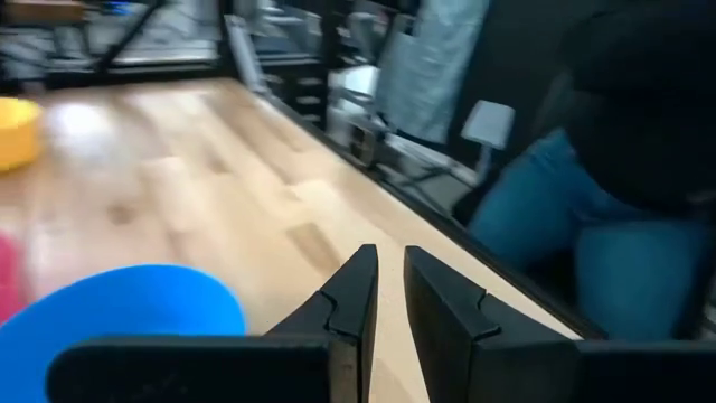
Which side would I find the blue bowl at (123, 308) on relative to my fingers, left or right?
left
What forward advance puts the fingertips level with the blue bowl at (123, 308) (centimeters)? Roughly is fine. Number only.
9
